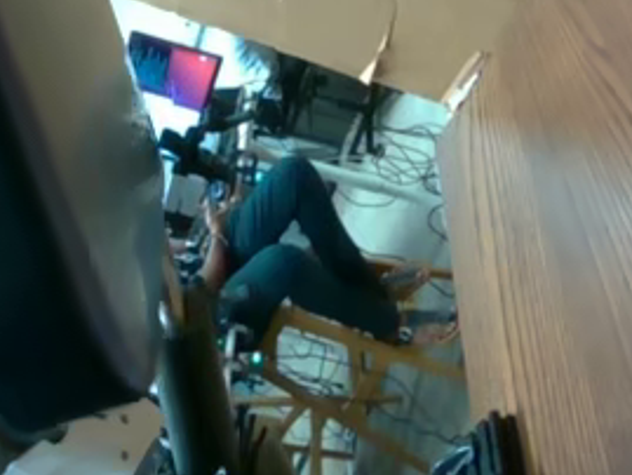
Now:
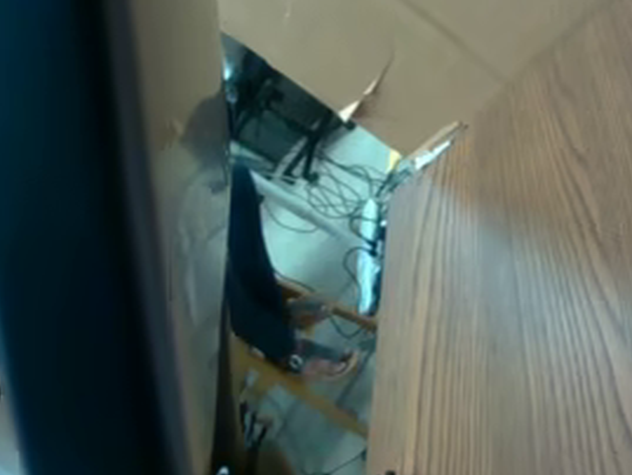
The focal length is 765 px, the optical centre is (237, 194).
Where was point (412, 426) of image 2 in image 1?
[505, 361]
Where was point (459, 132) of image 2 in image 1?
[483, 62]
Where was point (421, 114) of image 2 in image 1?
[441, 55]
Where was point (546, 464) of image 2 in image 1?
out of view
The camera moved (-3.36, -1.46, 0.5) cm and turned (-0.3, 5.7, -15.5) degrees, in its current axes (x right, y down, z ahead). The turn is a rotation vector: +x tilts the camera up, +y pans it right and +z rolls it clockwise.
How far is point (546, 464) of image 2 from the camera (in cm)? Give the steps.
Match in image 1: out of view, so can't triangulate
Depth by eye ~ 49.8 cm
